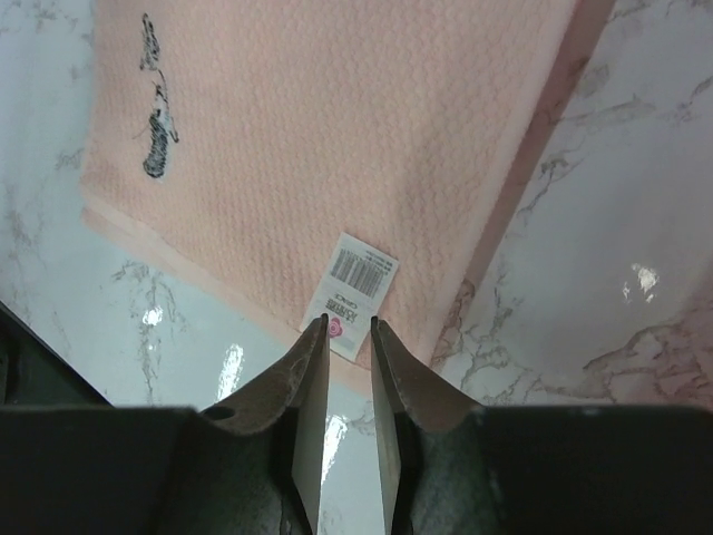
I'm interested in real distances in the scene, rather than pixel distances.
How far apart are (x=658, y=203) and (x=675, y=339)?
45 mm

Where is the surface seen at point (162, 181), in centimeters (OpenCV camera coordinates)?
(-11.2, -5.1, 25.2)

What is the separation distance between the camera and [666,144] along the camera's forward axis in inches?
5.39

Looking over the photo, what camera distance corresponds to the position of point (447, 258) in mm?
177

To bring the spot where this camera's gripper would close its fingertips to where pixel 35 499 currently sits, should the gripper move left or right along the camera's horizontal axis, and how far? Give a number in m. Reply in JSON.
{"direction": "left", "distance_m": 0.020}

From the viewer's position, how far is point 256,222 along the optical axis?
0.726ft

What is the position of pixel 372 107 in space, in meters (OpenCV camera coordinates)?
(0.008, -0.068, 0.183)

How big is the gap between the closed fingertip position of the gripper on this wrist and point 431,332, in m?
0.05

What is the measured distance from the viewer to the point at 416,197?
0.18 meters

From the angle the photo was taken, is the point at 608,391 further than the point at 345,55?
No

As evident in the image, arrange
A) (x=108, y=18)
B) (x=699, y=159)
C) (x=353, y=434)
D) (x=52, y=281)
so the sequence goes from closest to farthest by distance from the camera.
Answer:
(x=699, y=159) → (x=353, y=434) → (x=108, y=18) → (x=52, y=281)

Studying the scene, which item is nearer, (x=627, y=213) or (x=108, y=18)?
(x=627, y=213)

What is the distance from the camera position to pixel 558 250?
6.16 inches

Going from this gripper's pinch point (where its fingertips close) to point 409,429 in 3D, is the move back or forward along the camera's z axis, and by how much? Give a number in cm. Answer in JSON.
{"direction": "back", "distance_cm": 9.0}

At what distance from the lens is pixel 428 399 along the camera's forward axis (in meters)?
0.08

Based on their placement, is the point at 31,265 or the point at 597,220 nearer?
the point at 597,220

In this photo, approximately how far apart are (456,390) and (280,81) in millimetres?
170

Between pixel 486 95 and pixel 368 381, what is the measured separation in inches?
5.18

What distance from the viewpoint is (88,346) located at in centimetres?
31.4

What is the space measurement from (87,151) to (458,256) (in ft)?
0.82

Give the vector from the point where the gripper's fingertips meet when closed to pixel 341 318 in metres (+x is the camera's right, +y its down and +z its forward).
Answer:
(-0.004, 0.002, 0.056)

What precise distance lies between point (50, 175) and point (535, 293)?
32.7cm

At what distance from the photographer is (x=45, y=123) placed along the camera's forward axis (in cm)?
30.1

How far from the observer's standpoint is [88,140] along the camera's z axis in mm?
279

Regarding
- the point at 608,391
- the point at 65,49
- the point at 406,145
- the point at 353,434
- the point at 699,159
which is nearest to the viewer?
the point at 699,159

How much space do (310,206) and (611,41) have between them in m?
0.13

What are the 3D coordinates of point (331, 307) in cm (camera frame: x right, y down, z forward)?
(-1.1, 1.8, 20.7)
